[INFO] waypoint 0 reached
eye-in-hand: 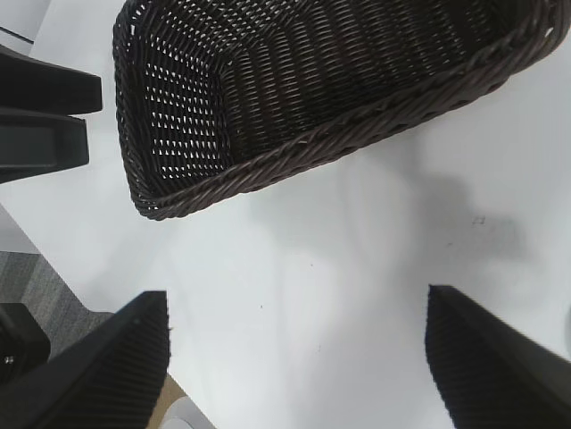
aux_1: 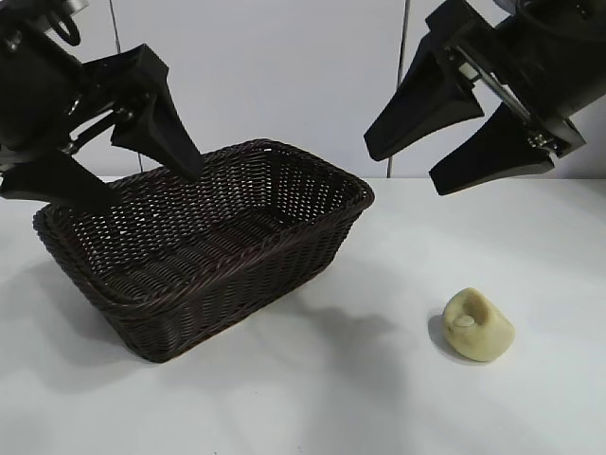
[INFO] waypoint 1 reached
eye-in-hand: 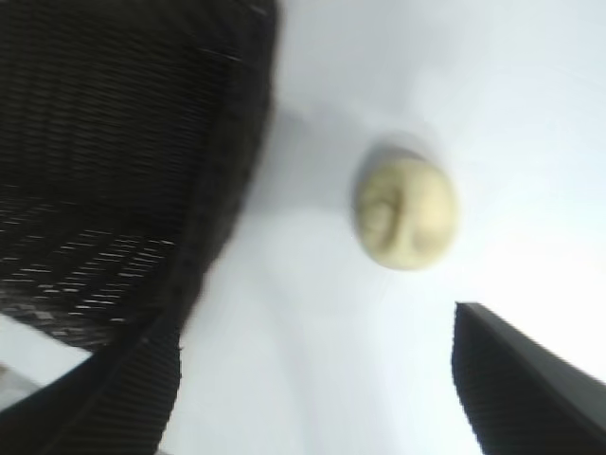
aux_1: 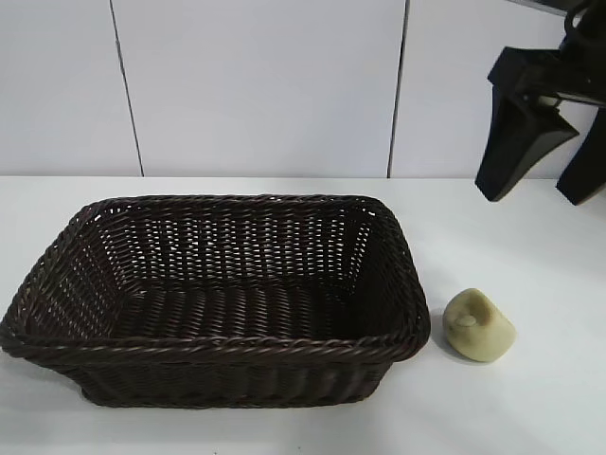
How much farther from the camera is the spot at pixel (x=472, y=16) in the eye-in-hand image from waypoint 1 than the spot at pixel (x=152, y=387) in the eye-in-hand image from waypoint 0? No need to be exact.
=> 15 cm
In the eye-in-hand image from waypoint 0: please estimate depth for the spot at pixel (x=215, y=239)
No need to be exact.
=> 40 cm
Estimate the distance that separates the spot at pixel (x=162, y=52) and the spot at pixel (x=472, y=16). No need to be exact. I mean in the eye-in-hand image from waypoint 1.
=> 18 cm
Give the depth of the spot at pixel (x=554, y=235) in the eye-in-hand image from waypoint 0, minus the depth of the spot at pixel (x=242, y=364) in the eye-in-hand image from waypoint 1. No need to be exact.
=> -4 cm
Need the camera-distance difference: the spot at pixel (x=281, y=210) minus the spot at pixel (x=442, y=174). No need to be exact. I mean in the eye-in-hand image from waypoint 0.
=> 6 cm
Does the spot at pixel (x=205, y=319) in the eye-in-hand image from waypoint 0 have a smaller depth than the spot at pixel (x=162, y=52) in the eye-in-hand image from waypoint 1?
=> No
